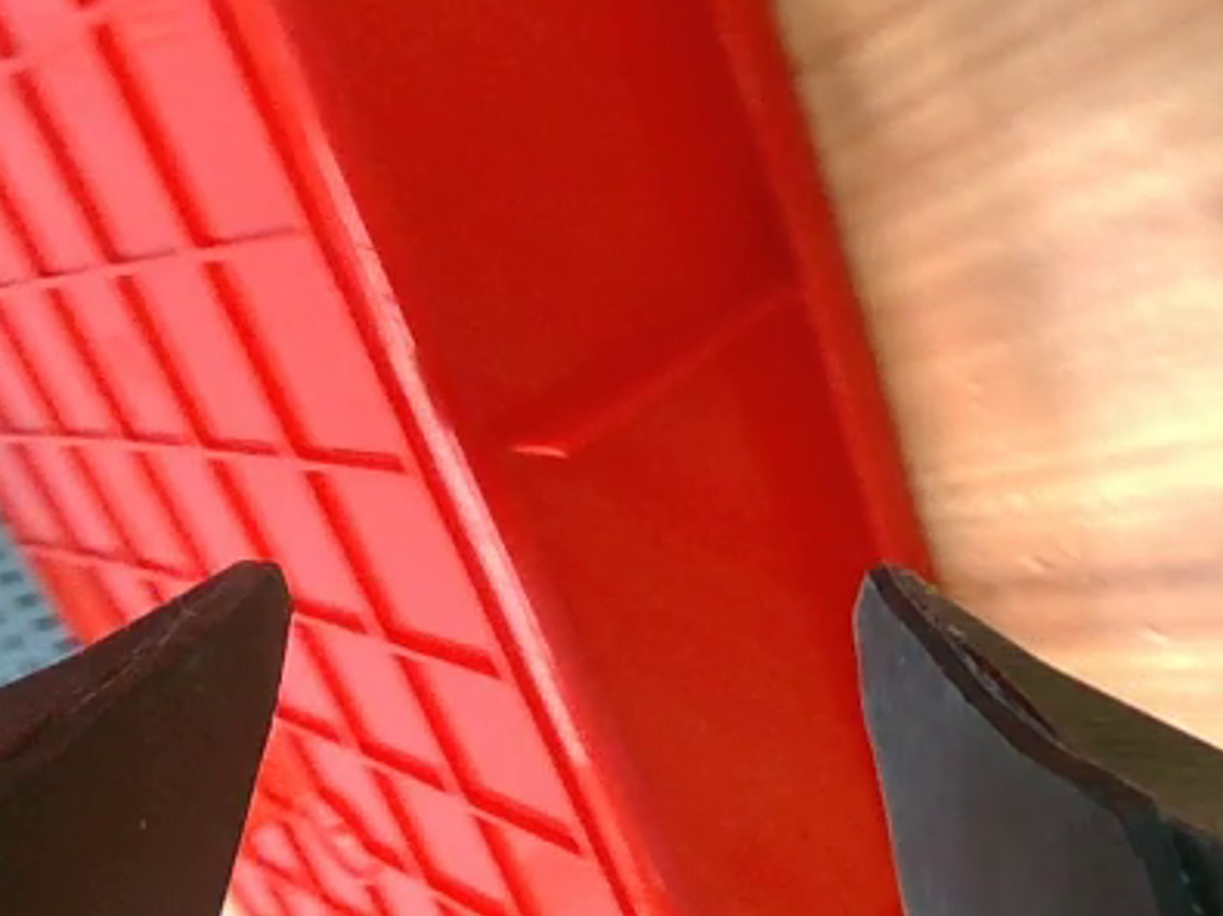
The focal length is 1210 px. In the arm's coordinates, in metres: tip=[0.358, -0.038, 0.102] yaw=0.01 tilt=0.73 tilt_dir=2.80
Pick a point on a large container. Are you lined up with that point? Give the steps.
Large container: at (280, 97)
Where the gripper would land if it went straight down: (905, 326)
Offset right in the image: about -0.056 m
Offset up in the image: about 0.049 m
Image right, in the arm's axes = (cos(yaw), sin(yaw)) = (cos(0.01), sin(0.01)) = (1.000, 0.010)
Image up, in the arm's axes = (-sin(yaw), cos(yaw)) = (-0.010, 1.000)
Move = offset right * image right + offset up * image up = -0.056 * (1.000, 0.010) + 0.049 * (-0.010, 1.000) = (-0.056, 0.048) m
Target = tip + move = (0.358, -0.038) + (-0.056, 0.048) = (0.302, 0.010) m
Length of the move = sqrt((-0.056)^2 + 0.048^2) = 0.074 m
Lined up (within 0.02 m)? 0.074 >= 0.02, so no
